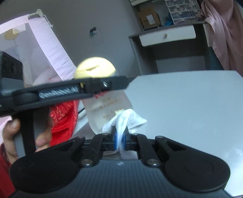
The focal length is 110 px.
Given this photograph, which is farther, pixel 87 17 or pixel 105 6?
pixel 87 17

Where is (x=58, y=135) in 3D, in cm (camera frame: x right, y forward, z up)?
(-38.1, 58.9, -19.6)

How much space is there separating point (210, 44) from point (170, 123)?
39.99 inches

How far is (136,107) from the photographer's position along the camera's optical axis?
0.881 ft

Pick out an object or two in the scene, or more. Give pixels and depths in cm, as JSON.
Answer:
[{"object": "red garment", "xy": [62, 112], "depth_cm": 59.3}, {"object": "crumpled white cloth", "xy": [126, 119], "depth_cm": 12.9}]

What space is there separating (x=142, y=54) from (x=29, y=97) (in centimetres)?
141.5

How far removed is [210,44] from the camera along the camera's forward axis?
66.8 centimetres

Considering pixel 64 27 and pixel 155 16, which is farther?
pixel 64 27

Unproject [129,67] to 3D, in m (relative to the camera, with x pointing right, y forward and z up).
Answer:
(0.127, 1.918, 0.618)

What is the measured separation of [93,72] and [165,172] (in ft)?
0.450

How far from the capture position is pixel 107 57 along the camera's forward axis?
199.4cm

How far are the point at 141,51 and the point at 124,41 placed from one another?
0.565 m

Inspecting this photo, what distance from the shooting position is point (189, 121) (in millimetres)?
164

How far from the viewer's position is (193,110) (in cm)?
18.3

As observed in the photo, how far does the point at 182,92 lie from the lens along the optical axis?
0.253 meters

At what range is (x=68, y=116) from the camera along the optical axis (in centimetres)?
63.7

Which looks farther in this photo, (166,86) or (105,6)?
(105,6)

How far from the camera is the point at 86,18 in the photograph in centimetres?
165.3
